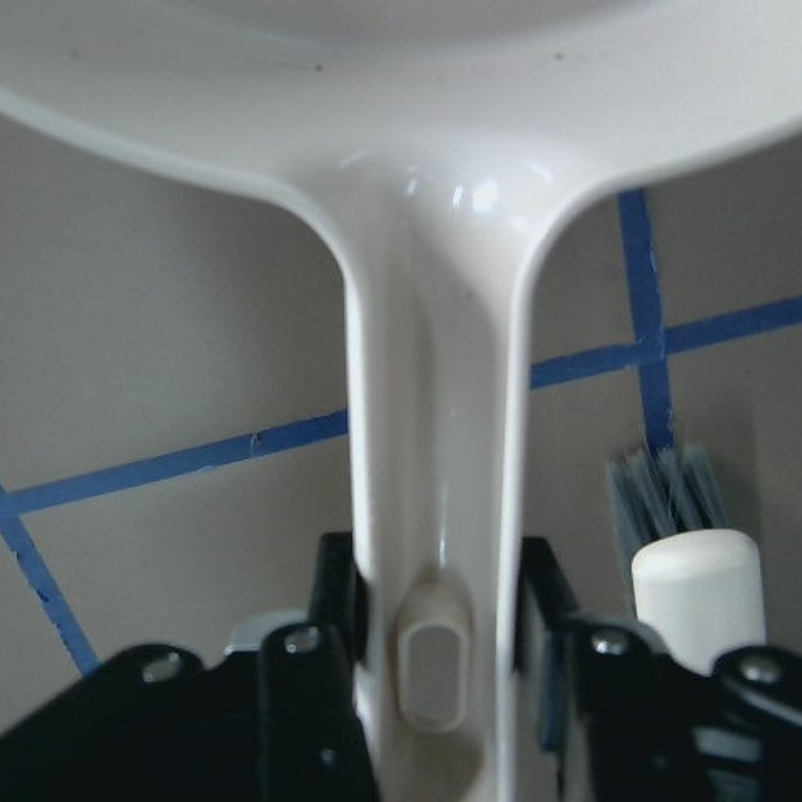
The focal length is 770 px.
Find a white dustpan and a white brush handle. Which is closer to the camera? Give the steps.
White dustpan: pixel (436, 134), depth ≈ 15.2 cm
White brush handle: pixel (699, 597), depth ≈ 23.7 cm
Comparison: 15.2 < 23.7
Closer to the camera: white dustpan
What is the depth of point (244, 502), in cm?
27.4
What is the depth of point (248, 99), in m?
0.158
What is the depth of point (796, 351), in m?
0.257
